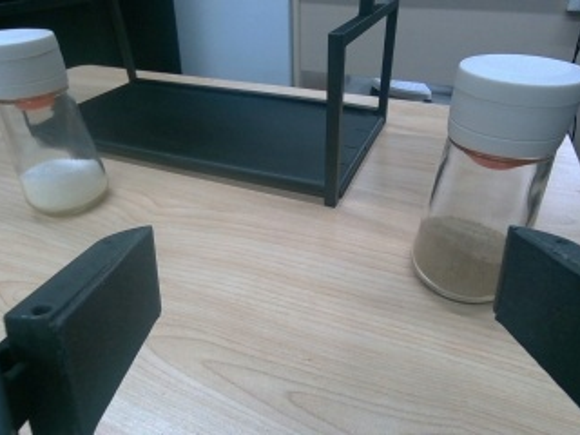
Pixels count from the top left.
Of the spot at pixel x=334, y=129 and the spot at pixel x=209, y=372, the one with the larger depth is the spot at pixel x=334, y=129.
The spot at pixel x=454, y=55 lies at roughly 140 centimetres from the camera.
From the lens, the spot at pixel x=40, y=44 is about 28 centimetres away.
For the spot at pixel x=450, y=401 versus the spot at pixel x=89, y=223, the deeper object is the spot at pixel x=89, y=223.
